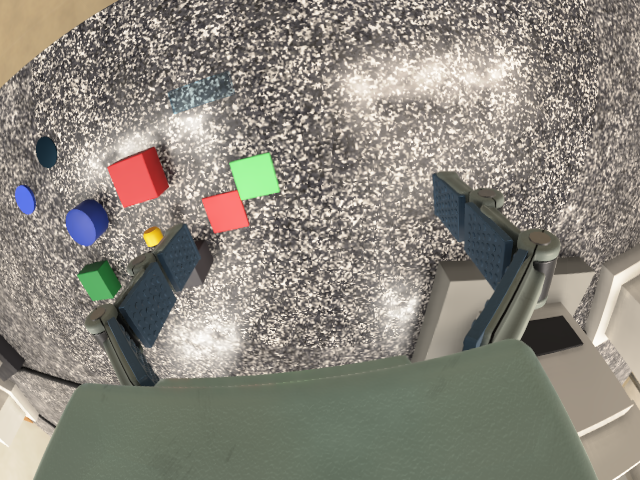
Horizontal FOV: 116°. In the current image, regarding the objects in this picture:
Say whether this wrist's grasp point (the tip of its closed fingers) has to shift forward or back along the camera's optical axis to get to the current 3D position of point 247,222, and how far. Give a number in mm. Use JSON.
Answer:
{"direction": "forward", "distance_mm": 376}

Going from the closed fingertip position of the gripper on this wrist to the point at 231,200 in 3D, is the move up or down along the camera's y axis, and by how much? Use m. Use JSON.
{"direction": "up", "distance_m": 0.055}

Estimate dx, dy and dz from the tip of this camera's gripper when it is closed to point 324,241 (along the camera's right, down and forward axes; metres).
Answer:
(0.014, 0.015, 0.407)

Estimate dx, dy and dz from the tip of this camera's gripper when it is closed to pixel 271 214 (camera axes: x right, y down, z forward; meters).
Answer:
(-0.079, -0.032, 0.378)

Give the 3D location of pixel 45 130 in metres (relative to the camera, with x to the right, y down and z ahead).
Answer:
(-0.555, -0.222, 0.440)

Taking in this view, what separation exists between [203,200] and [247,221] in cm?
8.7

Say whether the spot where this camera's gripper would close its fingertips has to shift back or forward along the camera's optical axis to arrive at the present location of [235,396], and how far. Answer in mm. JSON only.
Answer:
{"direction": "back", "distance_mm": 124}

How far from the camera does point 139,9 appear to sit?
0.357m

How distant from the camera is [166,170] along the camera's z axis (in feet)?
1.644

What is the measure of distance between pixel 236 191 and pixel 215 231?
9.1 cm

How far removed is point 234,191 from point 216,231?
8.8 centimetres

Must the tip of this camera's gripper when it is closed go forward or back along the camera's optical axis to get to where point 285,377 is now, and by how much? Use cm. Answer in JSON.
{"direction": "back", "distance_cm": 11.5}

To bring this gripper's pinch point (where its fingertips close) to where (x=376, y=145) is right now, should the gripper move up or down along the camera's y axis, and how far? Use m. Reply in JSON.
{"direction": "up", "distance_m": 0.140}

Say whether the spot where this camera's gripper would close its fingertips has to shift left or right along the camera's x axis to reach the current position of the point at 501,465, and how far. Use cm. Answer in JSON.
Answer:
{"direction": "right", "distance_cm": 2.8}

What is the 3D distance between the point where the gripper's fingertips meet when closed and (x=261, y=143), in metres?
0.357

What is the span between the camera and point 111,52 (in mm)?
388

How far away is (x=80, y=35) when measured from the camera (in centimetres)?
36.1

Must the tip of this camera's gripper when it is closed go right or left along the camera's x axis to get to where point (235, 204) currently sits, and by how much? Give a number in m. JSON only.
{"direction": "left", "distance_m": 0.139}

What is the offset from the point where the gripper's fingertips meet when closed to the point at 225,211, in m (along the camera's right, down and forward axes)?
(-0.159, -0.037, 0.365)

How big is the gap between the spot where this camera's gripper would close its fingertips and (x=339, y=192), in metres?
0.369
